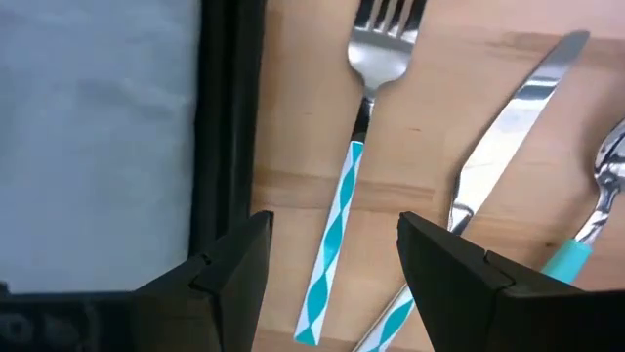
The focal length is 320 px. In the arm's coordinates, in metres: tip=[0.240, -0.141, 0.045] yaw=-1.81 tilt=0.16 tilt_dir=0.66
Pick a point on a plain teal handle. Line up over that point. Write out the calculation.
Plain teal handle: pixel (562, 268)
Going straight down, the gripper lands at: (347, 186)
Offset right in the image: about 0.108 m
Offset up in the image: about -0.037 m
Image right, in the arm's axes = (cos(yaw), sin(yaw)) = (cos(-1.81), sin(-1.81)) = (-0.237, -0.972)
Image up, in the arm's axes = (-sin(yaw), cos(yaw)) = (0.972, -0.237)
Move = offset right * image right + offset up * image up = 0.108 * (-0.237, -0.972) + (-0.037) * (0.972, -0.237) = (-0.062, -0.096) m
Target = tip + move = (0.240, -0.141) + (-0.062, -0.096) = (0.178, -0.237) m
Length of the move = sqrt((-0.062)^2 + (-0.096)^2) = 0.114 m
Already lined up (within 0.02 m)? 0.114 >= 0.02, so no
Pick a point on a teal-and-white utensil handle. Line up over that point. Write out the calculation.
Teal-and-white utensil handle: pixel (307, 336)
Going straight down, the gripper lands at: (347, 186)
Offset right in the image: about -0.020 m
Offset up in the image: about -0.094 m
Image right, in the arm's axes = (cos(yaw), sin(yaw)) = (cos(-1.81), sin(-1.81)) = (-0.237, -0.972)
Image up, in the arm's axes = (-sin(yaw), cos(yaw)) = (0.972, -0.237)
Move = offset right * image right + offset up * image up = -0.020 * (-0.237, -0.972) + (-0.094) * (0.972, -0.237) = (-0.087, 0.042) m
Target = tip + move = (0.240, -0.141) + (-0.087, 0.042) = (0.153, -0.099) m
Length of the move = sqrt((-0.087)^2 + 0.042^2) = 0.097 m
Already lined up (within 0.02 m)? 0.097 >= 0.02, so no
